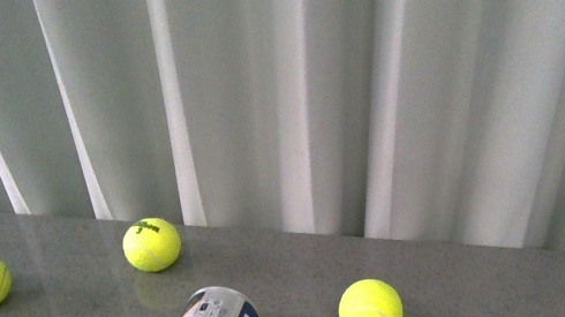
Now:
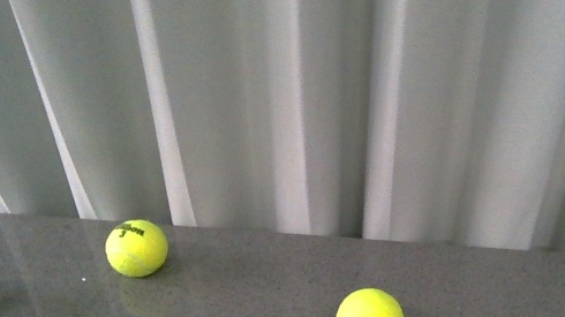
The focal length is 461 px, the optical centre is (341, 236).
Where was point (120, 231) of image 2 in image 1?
[137, 227]
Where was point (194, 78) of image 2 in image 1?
[206, 86]
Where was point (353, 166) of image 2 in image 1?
[355, 168]
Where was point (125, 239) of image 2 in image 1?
[141, 235]
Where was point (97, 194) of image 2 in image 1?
[113, 195]
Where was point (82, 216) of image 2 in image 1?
[98, 216]
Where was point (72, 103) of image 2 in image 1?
[92, 109]
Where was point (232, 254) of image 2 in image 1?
[240, 251]
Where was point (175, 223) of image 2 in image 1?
[187, 223]
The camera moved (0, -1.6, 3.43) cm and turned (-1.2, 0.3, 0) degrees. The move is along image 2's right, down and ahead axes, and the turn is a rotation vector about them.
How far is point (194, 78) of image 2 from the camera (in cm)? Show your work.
Match in image 1: (206, 86)
Lens distortion: small
Without the rotation = (206, 86) rotated by (1.2, -0.3, 0) degrees = (202, 75)
Disparity in x = 202 - 194 = 8 px, too small to triangulate
Depth ≈ 54.7 cm
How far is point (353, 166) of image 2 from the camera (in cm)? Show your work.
Match in image 1: (355, 168)
Lens distortion: small
Without the rotation = (355, 168) rotated by (1.2, -0.3, 0) degrees = (353, 158)
Disparity in y = 158 - 166 = -8 px, too small to triangulate
Depth ≈ 62.5 cm
